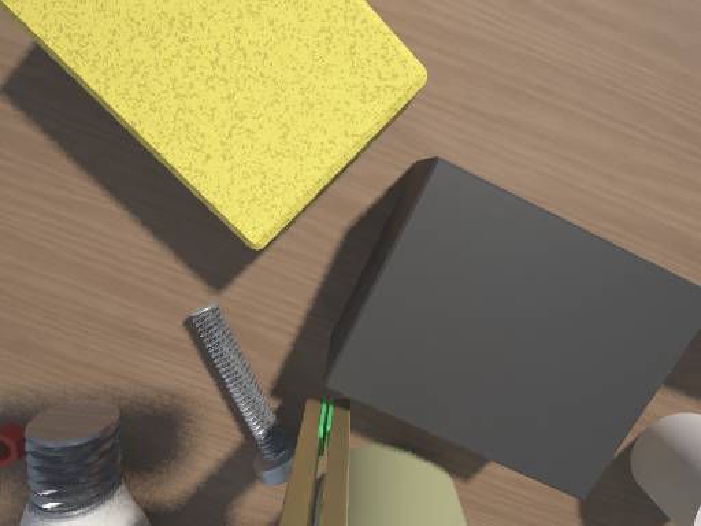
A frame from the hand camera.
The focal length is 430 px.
Ranking the sponge at (237, 91) and the nut at (15, 444) by depth, the farther comes out as the nut.
Checking the bolt at (247, 396) against the box at (508, 329), the one with less depth is the box.
The vector from the bulb at (77, 469) to the box at (508, 329) has a length of 13.0 cm.
The distance from the camera to the bulb at (77, 469) is 12.8 cm.
Of the point at (364, 378) and the point at (52, 370), the lower depth value goes to the point at (364, 378).
From the viewpoint of this photo, the point at (545, 143) is 13.9 cm away.
The point at (147, 177) lies at roughly 14.3 cm from the camera.
In this image, the depth of the point at (47, 59) is roughly 13.6 cm.
